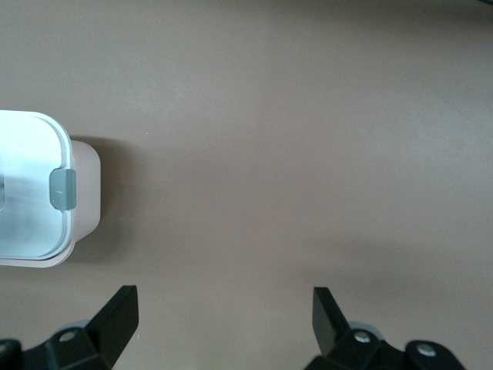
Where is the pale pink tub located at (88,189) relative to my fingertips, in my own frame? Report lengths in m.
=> 0.263 metres left, 0.013 metres up and 0.358 metres forward in the hand's frame.
